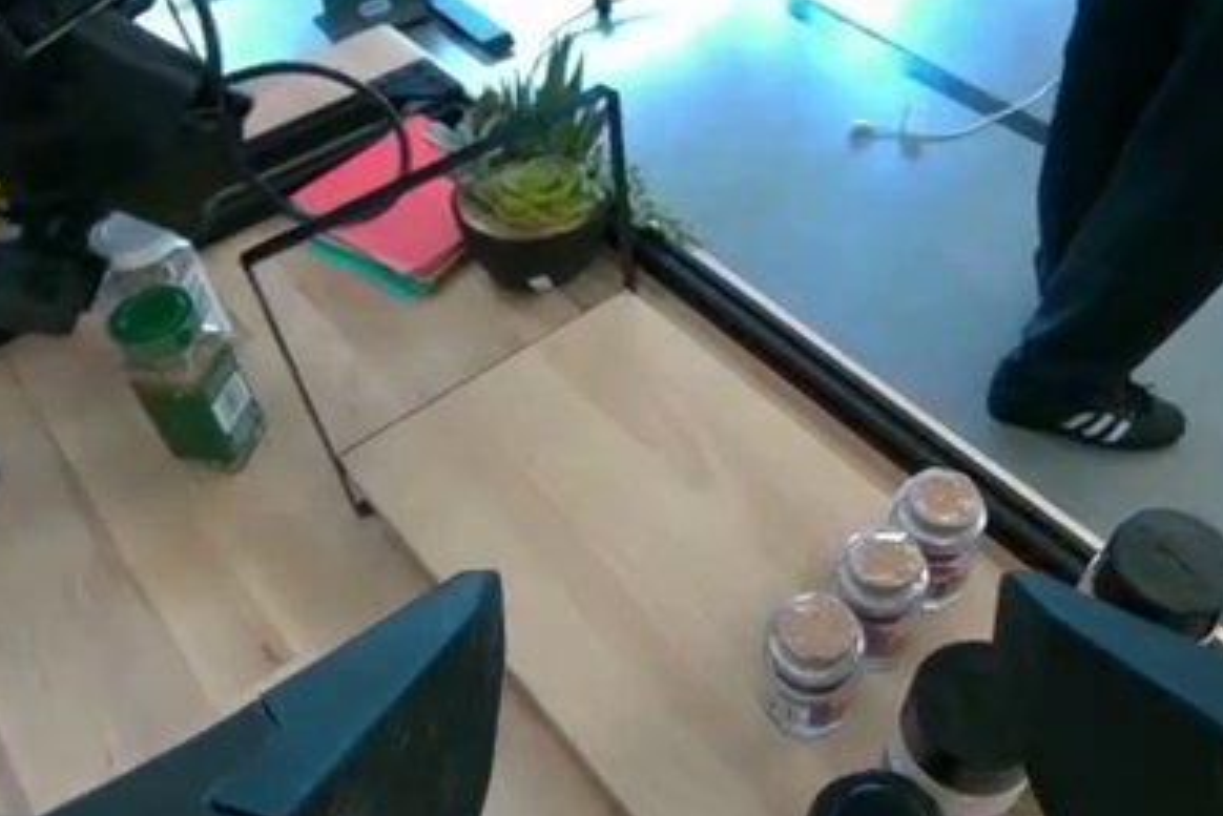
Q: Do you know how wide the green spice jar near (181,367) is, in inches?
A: 2 inches
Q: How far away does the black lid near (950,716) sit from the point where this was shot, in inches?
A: 13 inches
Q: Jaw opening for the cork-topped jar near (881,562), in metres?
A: 0.03 metres
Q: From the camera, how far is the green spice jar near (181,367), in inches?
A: 21 inches
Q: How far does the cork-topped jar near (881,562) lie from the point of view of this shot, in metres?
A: 0.42 metres
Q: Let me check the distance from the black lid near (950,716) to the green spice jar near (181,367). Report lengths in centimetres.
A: 42 centimetres
